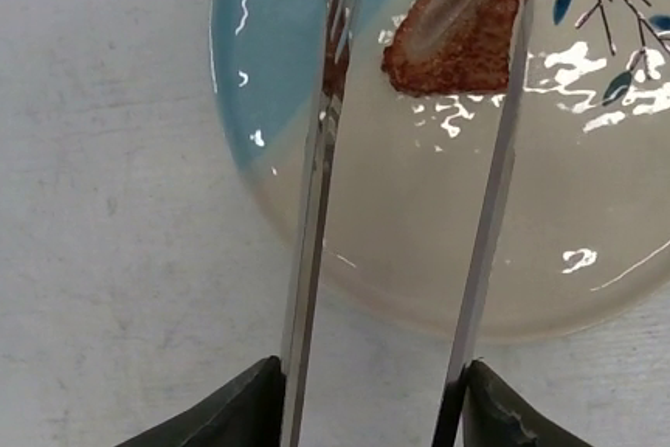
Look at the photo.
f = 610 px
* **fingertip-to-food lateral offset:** 2.4 centimetres right
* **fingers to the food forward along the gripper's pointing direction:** 12.2 centimetres
